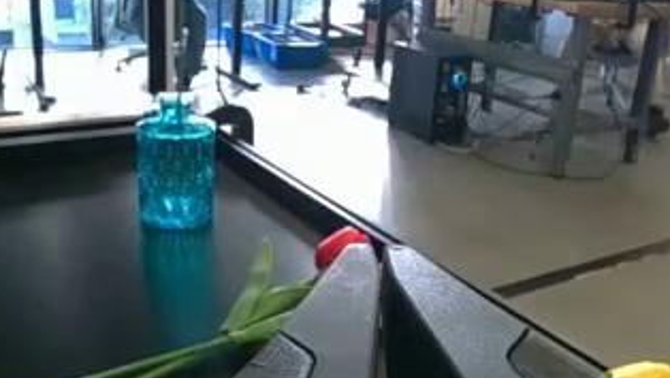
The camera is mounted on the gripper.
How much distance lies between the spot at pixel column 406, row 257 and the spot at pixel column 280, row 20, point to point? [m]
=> approx. 5.375 meters
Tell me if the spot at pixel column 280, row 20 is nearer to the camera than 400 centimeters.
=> no
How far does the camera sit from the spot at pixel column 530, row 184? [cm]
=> approx. 323.6 centimeters
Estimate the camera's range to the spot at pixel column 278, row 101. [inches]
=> approx. 173.9 inches
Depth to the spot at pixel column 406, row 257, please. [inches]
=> approx. 3.9 inches
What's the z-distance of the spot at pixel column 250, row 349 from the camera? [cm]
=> approx. 41.9 centimeters
